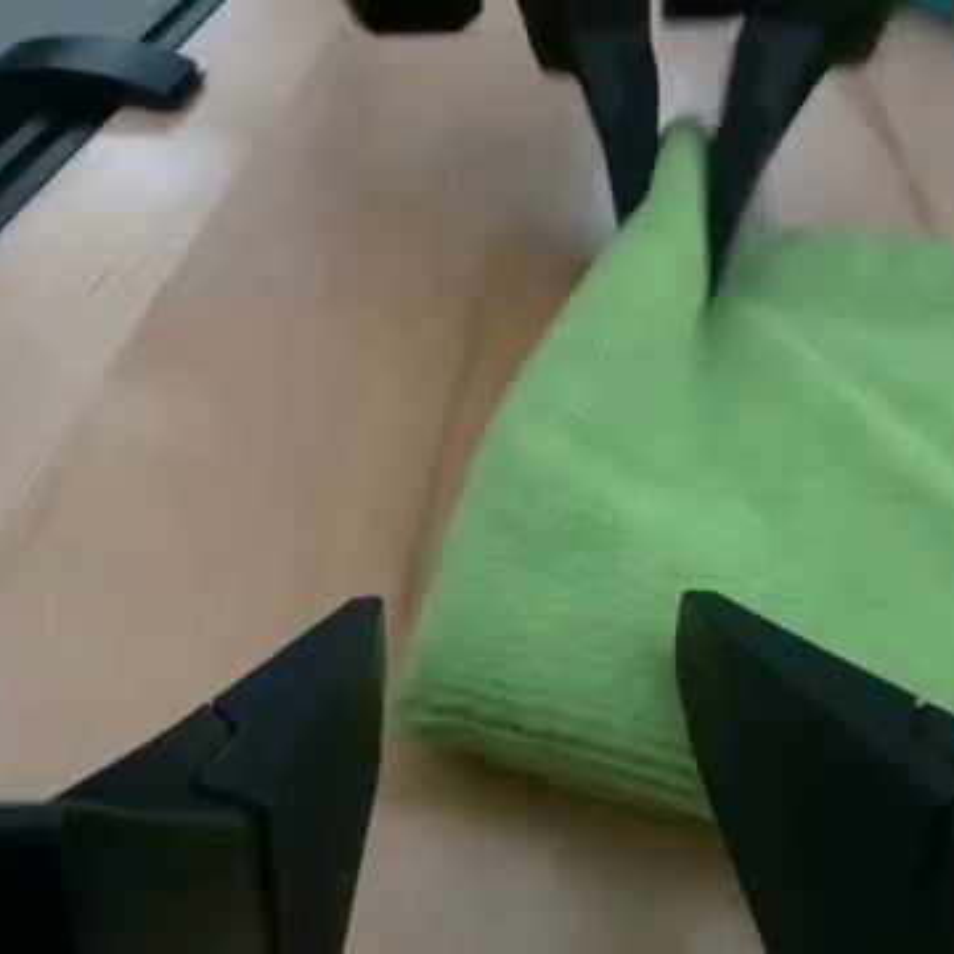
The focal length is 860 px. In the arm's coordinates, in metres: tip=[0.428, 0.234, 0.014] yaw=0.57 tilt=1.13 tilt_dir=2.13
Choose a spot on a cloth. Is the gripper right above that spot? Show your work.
Cloth: pixel (934, 446)
Spot straight below the gripper: (522, 666)
Gap right in the picture ~ 0.079 m
Gap up in the picture ~ 0.051 m
Picture right, in the arm's axes = (cos(yaw), sin(yaw)) = (cos(0.57), sin(0.57)) = (0.842, 0.540)
Picture up, in the arm's axes = (-sin(yaw), cos(yaw)) = (-0.540, 0.842)
Move = gap right * picture right + gap up * picture up = 0.079 * (0.842, 0.540) + 0.051 * (-0.540, 0.842) = (0.039, 0.086) m
New position = tip + move = (0.428, 0.234) + (0.039, 0.086) = (0.467, 0.320) m
Length of the move = sqrt(0.039**2 + 0.086**2) = 0.094 m
Lined up (within 0.02 m)? 0.094 >= 0.02, so no
